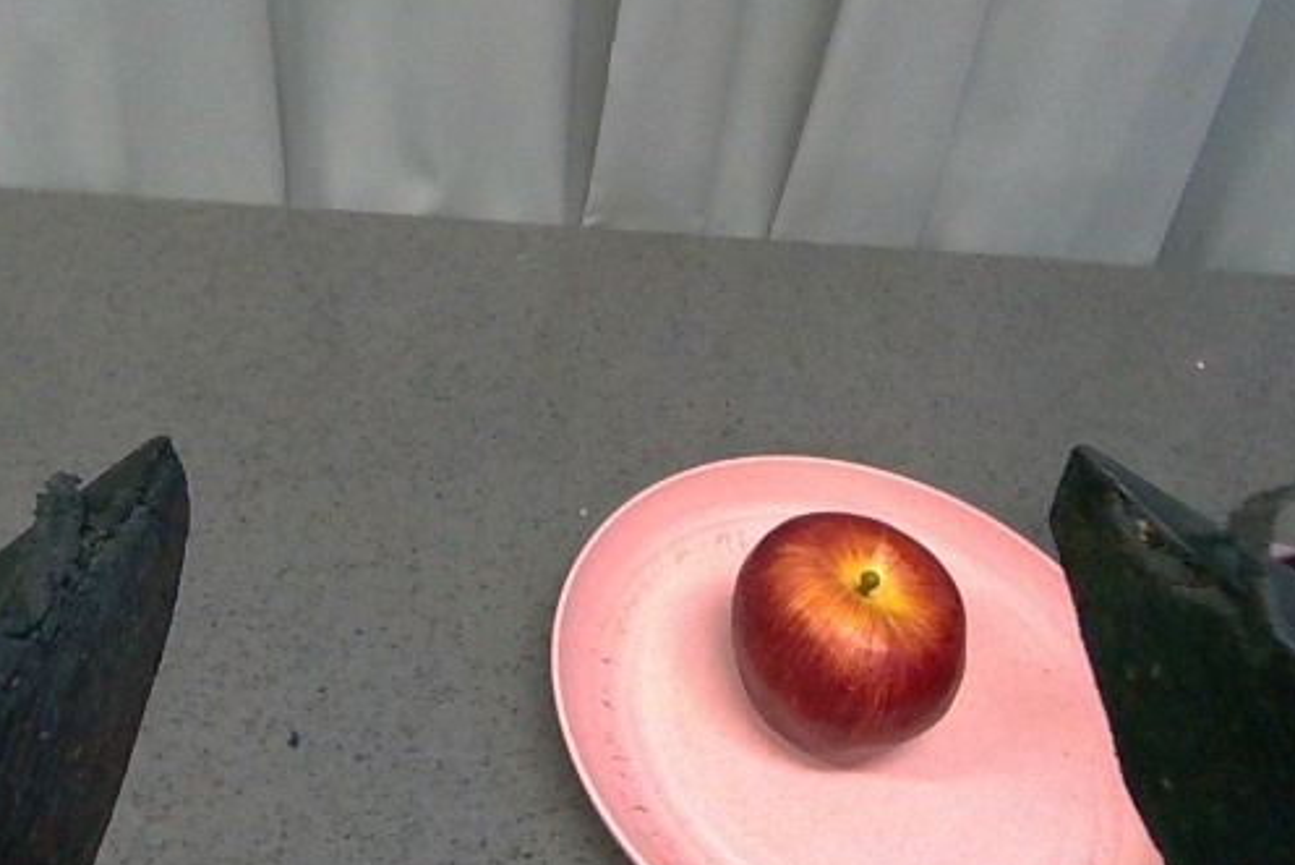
Question: In image coordinates, must the plate near column 1001, row 806 move up or down to reach the apple near column 844, row 604?
Answer: Up.

Question: Robot gripper fingers open to 10 cm: is the apple near column 844, row 604 too wide to fit between them?
Answer: Nope.

